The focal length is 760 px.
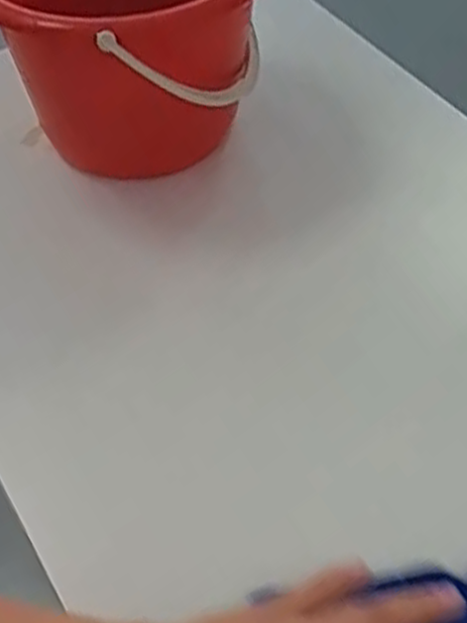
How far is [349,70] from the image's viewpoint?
658 millimetres

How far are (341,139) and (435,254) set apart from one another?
18.3cm

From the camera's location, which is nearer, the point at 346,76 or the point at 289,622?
the point at 289,622

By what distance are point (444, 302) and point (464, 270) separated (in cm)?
4.0

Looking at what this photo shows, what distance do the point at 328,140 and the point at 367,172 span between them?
0.06 meters

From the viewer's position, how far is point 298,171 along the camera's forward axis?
71.2cm

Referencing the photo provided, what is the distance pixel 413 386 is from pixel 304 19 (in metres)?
0.43

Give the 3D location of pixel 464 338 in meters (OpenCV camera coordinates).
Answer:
(0.255, 0.031, 0.849)

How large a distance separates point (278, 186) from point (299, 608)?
470mm

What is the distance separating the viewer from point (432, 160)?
746 mm

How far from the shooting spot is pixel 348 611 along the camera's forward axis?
0.32 m

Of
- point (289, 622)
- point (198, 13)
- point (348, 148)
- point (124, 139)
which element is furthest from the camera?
point (348, 148)

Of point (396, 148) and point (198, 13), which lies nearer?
point (198, 13)

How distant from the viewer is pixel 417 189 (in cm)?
76.3

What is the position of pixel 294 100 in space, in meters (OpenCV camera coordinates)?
(0.051, -0.178, 0.655)

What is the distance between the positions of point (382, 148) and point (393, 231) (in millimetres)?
96

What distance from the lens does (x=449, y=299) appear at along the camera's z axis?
830 millimetres

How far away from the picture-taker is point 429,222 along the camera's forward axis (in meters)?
0.78

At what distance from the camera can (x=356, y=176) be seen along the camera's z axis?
0.74 metres

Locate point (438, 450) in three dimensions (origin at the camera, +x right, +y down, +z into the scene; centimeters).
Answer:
(23.6, 16.1, 87.8)

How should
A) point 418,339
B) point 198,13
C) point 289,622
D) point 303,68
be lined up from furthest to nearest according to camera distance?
point 418,339
point 303,68
point 198,13
point 289,622

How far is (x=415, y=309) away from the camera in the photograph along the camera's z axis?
2.734 ft

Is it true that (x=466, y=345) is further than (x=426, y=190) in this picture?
Yes
